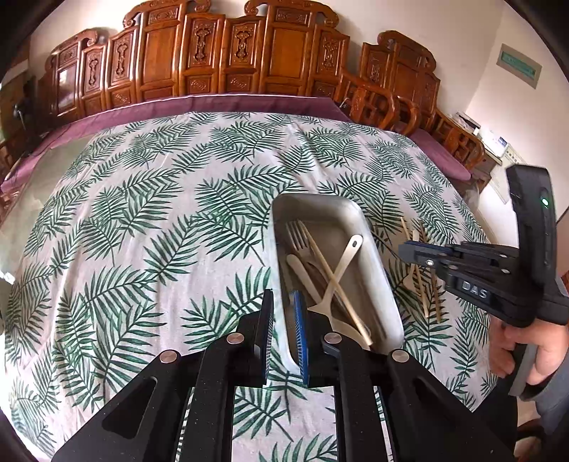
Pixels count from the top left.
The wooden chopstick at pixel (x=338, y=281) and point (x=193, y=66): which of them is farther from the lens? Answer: point (x=193, y=66)
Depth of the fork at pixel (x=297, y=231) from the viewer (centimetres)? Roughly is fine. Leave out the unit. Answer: 28
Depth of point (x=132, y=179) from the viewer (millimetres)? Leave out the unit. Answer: 316
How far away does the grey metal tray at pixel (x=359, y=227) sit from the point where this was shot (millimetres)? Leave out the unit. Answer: 276
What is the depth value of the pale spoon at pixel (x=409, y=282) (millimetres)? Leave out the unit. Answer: 279
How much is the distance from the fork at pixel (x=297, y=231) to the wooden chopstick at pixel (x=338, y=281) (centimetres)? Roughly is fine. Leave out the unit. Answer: 8
